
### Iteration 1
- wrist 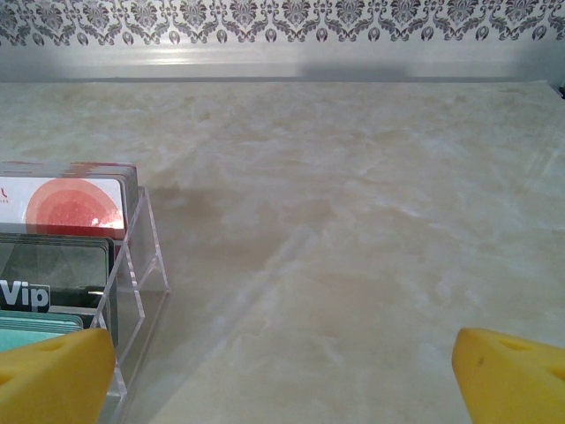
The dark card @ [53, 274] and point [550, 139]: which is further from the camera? point [550, 139]

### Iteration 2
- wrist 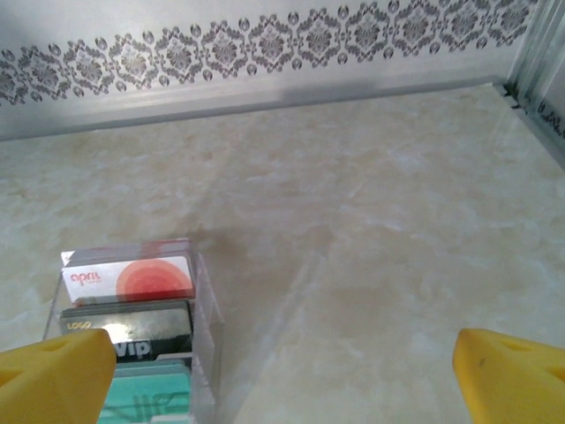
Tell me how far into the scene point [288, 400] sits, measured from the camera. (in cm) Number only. 23.4

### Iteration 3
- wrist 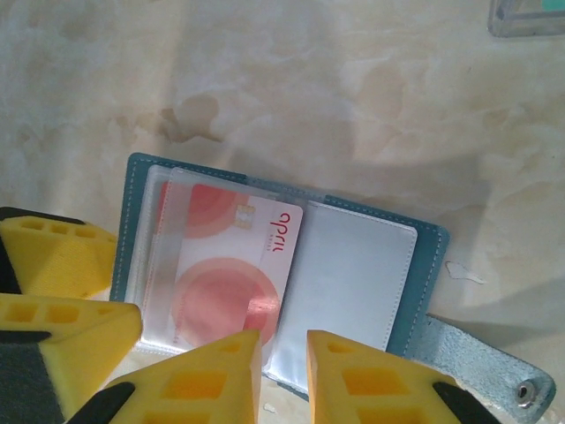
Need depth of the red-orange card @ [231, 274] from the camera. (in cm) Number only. 17.1
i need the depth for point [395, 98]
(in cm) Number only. 15.8
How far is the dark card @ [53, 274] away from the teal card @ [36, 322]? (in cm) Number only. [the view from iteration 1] 2.5

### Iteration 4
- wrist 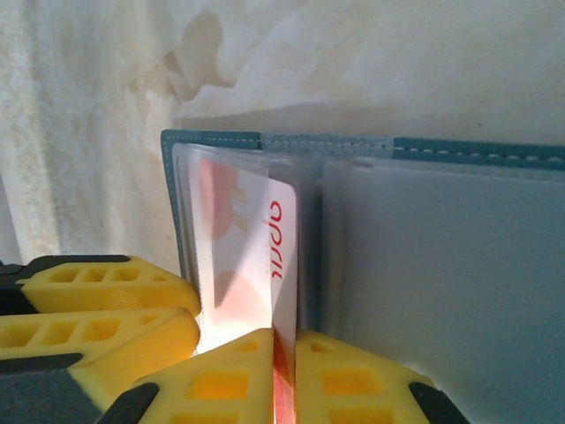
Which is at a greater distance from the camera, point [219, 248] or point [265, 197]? point [219, 248]
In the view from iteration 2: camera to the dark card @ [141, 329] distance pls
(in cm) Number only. 22.2
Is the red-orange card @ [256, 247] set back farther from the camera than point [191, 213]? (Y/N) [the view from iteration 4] N

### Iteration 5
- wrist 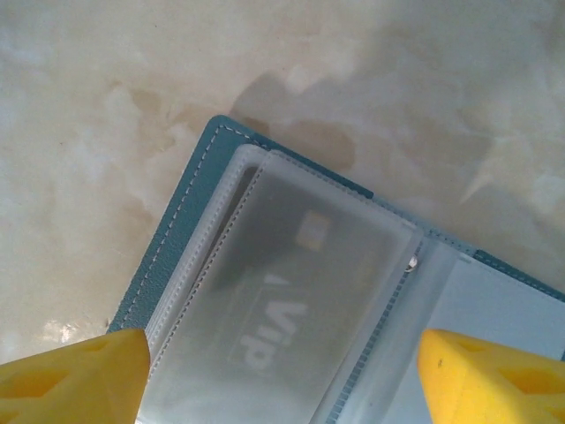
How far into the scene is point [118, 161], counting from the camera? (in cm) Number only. 11.1

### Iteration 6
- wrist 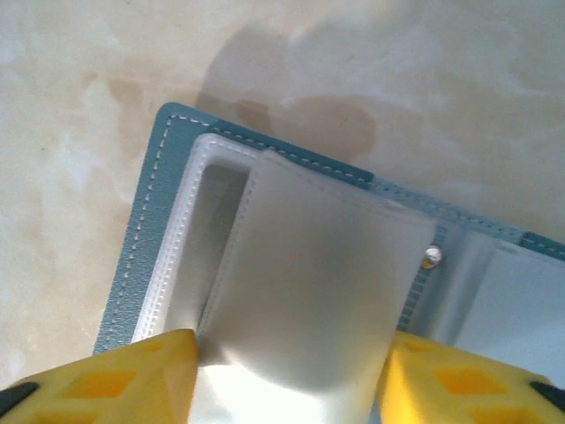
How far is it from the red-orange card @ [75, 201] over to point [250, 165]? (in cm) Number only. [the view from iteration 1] 15.3
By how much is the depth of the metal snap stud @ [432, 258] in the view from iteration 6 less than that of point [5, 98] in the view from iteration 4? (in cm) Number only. 26.9
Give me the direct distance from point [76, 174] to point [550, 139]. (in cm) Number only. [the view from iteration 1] 37.3
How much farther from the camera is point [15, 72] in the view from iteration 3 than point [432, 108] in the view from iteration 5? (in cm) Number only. 13.2
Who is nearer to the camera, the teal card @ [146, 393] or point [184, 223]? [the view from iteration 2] teal card @ [146, 393]
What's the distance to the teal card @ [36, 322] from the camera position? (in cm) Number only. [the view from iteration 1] 14.2
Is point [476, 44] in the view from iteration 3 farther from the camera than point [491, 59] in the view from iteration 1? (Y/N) N
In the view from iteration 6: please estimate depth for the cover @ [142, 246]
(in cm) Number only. 10.0
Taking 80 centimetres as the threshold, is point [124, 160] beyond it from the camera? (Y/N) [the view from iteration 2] N
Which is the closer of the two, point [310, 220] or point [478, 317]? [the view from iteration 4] point [478, 317]
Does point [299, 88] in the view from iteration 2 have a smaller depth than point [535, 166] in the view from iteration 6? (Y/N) N
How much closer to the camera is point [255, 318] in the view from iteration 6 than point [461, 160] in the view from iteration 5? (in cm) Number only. 3.2
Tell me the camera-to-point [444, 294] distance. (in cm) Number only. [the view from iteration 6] 9.3
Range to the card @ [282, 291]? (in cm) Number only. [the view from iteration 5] 10.8
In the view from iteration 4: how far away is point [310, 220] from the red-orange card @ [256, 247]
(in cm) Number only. 1.8
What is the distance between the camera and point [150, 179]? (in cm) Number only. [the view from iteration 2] 39.7
